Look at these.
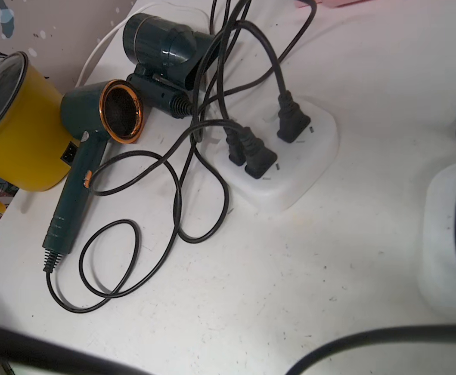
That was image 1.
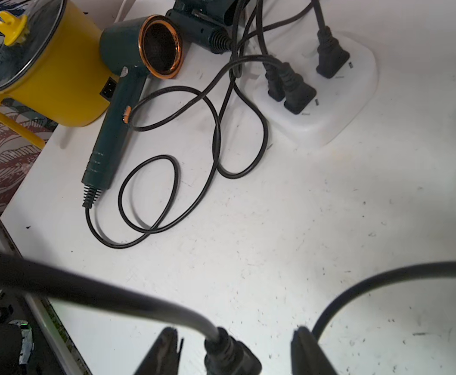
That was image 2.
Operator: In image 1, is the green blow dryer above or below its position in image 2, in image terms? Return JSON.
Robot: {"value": "below"}
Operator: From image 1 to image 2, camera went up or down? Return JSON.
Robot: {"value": "down"}
